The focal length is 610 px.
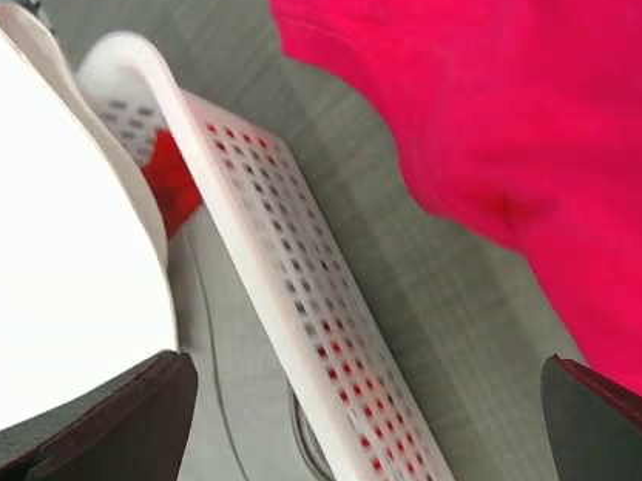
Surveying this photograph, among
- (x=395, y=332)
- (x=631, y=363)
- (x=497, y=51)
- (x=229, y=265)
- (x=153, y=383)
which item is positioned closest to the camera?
(x=153, y=383)

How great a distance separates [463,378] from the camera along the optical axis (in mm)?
304

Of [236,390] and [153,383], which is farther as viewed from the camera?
[236,390]

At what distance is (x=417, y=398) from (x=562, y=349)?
0.290ft

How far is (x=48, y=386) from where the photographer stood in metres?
0.341

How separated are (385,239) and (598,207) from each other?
0.120 meters

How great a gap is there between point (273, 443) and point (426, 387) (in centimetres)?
9.2

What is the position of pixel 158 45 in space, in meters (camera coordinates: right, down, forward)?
(-0.107, -0.129, 0.425)

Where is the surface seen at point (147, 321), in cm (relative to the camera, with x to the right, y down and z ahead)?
(-8.3, 3.9, 29.9)

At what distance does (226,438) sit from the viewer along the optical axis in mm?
292

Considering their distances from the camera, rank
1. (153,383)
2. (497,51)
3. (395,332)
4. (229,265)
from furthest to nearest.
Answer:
(395,332), (229,265), (497,51), (153,383)

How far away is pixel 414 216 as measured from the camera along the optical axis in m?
0.312

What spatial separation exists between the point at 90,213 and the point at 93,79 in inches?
2.43

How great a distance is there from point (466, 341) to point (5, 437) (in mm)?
242

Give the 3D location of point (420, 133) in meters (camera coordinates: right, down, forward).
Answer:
(0.048, -0.051, 0.289)

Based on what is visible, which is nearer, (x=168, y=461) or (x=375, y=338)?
(x=168, y=461)

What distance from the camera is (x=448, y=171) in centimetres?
25.7

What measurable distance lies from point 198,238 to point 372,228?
91mm

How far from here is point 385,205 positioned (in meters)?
0.323

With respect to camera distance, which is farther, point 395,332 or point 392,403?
point 395,332

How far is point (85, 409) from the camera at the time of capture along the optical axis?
0.102 metres

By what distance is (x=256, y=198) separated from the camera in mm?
284

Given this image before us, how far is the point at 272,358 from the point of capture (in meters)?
0.268
